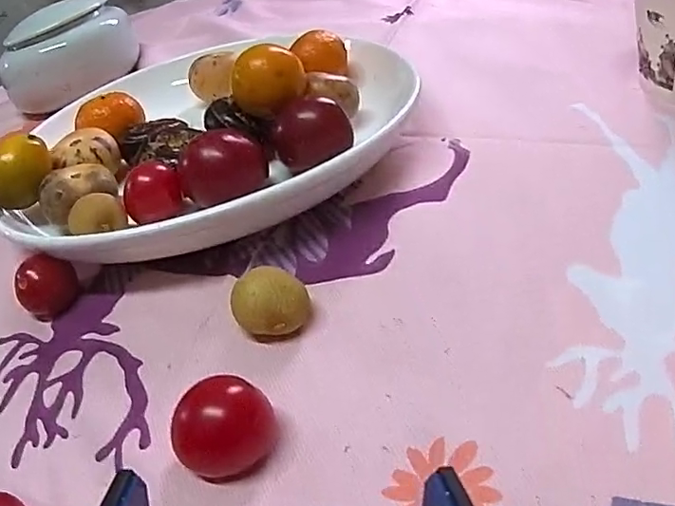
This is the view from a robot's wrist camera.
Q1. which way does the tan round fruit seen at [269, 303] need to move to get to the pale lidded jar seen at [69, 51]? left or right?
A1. left

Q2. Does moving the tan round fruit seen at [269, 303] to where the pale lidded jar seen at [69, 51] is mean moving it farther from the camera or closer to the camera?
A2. farther

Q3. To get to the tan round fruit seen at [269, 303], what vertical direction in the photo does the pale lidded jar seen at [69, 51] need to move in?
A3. down

